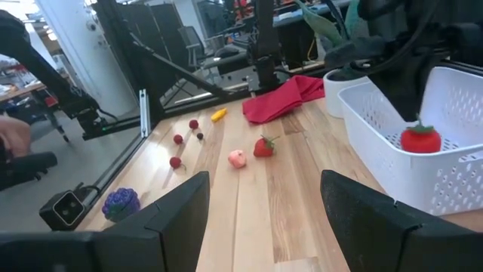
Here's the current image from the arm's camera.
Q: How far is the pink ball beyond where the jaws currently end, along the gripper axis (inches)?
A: 10.9
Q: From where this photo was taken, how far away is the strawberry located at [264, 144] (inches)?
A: 16.7
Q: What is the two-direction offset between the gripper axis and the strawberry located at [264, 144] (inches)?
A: right: 1.1 and down: 4.1
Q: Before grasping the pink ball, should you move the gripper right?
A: no
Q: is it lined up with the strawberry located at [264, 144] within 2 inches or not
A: no
